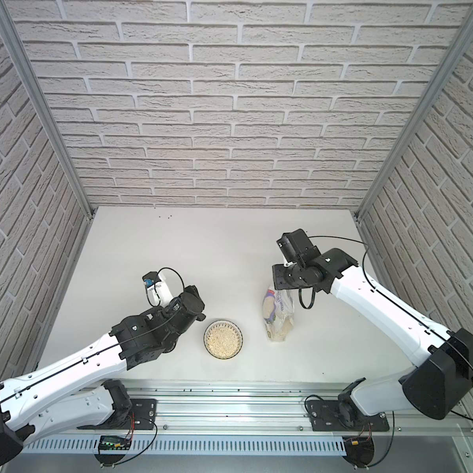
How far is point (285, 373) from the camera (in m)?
0.838
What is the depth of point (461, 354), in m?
0.409
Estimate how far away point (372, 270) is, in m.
1.059
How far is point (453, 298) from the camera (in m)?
0.788
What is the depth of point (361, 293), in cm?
50.3
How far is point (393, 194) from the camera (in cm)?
105.4
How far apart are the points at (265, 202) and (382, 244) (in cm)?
48.7
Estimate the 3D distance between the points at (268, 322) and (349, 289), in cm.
39.4
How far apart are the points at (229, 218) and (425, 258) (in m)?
0.695
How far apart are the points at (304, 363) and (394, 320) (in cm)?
45.1
